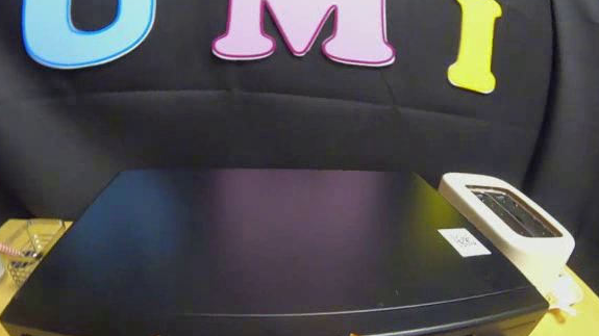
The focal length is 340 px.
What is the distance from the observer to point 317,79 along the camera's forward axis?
0.65m

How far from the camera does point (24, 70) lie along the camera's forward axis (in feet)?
1.67

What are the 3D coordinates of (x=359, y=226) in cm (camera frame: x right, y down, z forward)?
(4.3, 4.5, 23.2)

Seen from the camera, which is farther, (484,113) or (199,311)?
(484,113)

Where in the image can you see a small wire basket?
(35,242)

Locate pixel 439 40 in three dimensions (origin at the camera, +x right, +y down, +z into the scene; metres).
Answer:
(0.313, -0.330, 0.663)

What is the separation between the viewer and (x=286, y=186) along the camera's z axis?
11.23 inches

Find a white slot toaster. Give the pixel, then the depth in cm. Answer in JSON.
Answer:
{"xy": [508, 223], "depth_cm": 35.5}

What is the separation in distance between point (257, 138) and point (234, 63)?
0.17 meters

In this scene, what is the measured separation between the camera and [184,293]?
15.2cm

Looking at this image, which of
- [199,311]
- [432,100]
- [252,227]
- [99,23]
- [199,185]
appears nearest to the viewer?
[199,311]

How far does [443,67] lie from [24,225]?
40.09 inches

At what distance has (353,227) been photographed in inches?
9.08

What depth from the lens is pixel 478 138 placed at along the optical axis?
763 millimetres

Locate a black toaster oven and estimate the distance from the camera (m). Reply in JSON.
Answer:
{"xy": [265, 248], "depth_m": 0.197}

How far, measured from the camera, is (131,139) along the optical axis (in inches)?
24.38

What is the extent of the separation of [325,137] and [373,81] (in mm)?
168

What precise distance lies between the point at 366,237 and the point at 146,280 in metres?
0.14

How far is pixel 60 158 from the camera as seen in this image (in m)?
0.59

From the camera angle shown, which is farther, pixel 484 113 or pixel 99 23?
pixel 484 113
